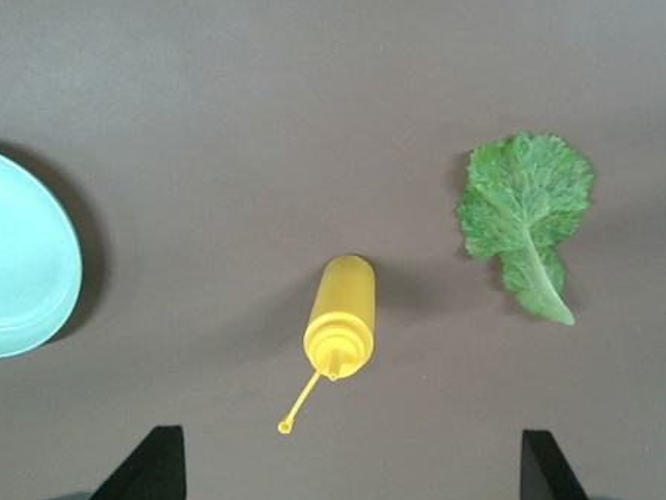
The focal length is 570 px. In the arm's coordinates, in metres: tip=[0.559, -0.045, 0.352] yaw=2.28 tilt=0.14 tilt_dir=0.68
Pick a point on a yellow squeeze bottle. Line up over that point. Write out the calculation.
Yellow squeeze bottle: at (338, 339)
Going straight down, the gripper lands at: (380, 202)
Error right in the picture ≈ -0.027 m
Error up in the picture ≈ -0.062 m
Picture right, in the arm's axes = (cos(yaw), sin(yaw)) = (cos(2.28), sin(2.28)) = (-0.651, 0.759)
Picture up, in the arm's axes = (-sin(yaw), cos(yaw)) = (-0.759, -0.651)
Move = error right × picture right + error up × picture up = -0.027 × (-0.651, 0.759) + (-0.062) × (-0.759, -0.651) = (0.065, 0.020) m
Target = tip + move = (0.559, -0.045) + (0.065, 0.020) = (0.624, -0.025) m
Length of the move = √(0.065² + 0.020²) = 0.068 m
Lined up to begin with (within 0.02 m)? 0.068 ≥ 0.02, so no
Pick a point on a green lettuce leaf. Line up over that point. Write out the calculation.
Green lettuce leaf: at (526, 198)
Going straight down, the gripper lands at: (380, 202)
Error right in the picture ≈ 0.123 m
Error up in the picture ≈ 0.007 m
Picture right, in the arm's axes = (cos(yaw), sin(yaw)) = (cos(2.28), sin(2.28)) = (-0.651, 0.759)
Picture up, in the arm's axes = (-sin(yaw), cos(yaw)) = (-0.759, -0.651)
Move = error right × picture right + error up × picture up = 0.123 × (-0.651, 0.759) + 0.007 × (-0.759, -0.651) = (-0.085, 0.089) m
Target = tip + move = (0.559, -0.045) + (-0.085, 0.089) = (0.474, 0.044) m
Length of the move = √((-0.085)² + 0.089²) = 0.123 m
Lined up to begin with (within 0.02 m)? 0.123 ≥ 0.02, so no
